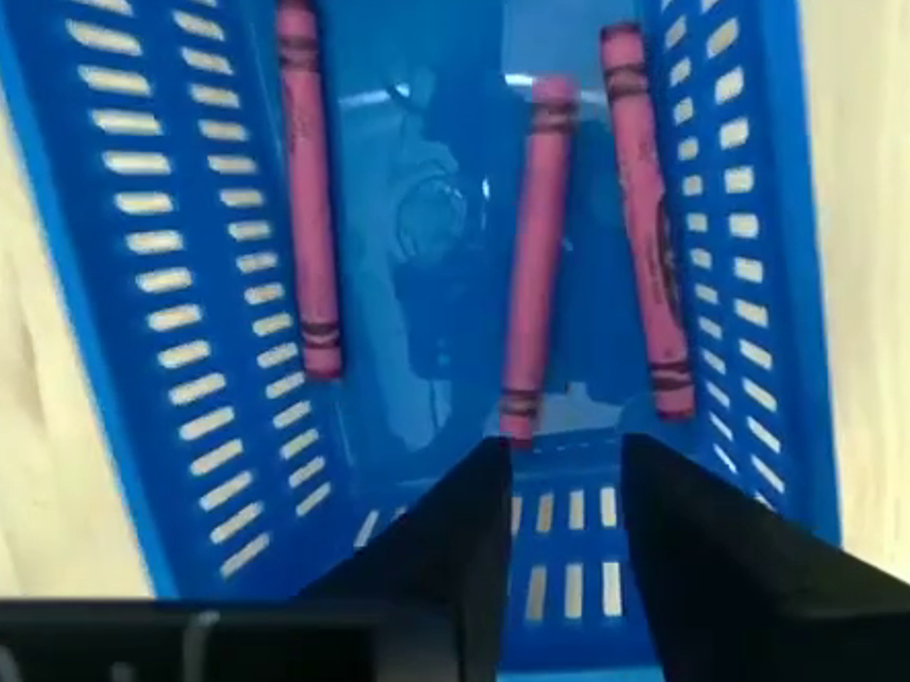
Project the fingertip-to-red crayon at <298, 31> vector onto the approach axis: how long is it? The red crayon at <298, 31> lies ahead of the gripper tips, along the gripper axis, by 5.6 centimeters.
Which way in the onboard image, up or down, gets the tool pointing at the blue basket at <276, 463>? Seen from the hand camera, aiming at the blue basket calls for a shift down.
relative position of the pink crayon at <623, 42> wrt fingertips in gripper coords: The move that takes the tool tip to the pink crayon at <623, 42>, in its own frame, is 1.1 centimeters right, 6.6 centimeters up and 4.8 centimeters forward.
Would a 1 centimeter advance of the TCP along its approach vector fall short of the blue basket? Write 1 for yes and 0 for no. 1
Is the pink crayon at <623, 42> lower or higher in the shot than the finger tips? The pink crayon at <623, 42> is higher in the shot.
